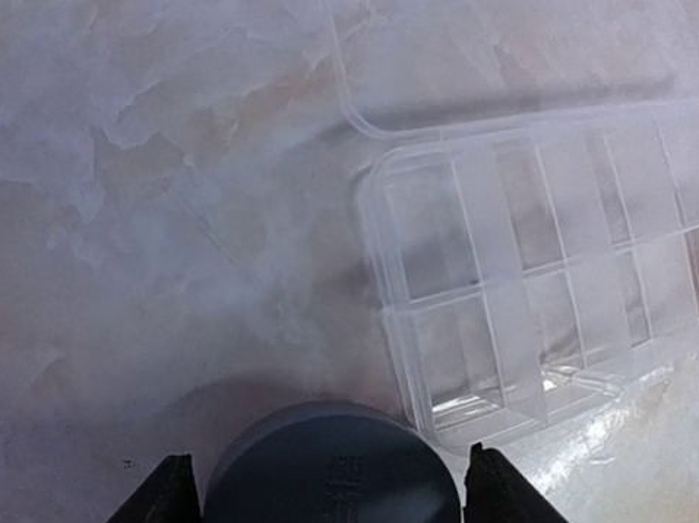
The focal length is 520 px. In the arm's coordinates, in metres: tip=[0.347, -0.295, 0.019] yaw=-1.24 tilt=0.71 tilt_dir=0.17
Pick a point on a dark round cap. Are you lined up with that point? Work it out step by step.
Dark round cap: at (338, 491)
Spot straight below the gripper: (330, 478)
Gap right in the image ≈ 0.001 m
Gap up in the image ≈ 0.000 m
Image right, in the arm's axes = (cos(yaw), sin(yaw)) = (cos(-1.24), sin(-1.24)) = (0.325, -0.946)
Image up, in the arm's axes = (-sin(yaw), cos(yaw)) = (0.946, 0.325)
Move = gap right × image right + gap up × image up = 0.001 × (0.325, -0.946) + 0.000 × (0.946, 0.325) = (0.000, -0.001) m
New position = tip + move = (0.347, -0.295) + (0.000, -0.001) = (0.347, -0.296) m
Distance to move = √(0.000² + (-0.001)²) = 0.001 m
Lined up (within 0.02 m)? 0.001 < 0.02, so yes
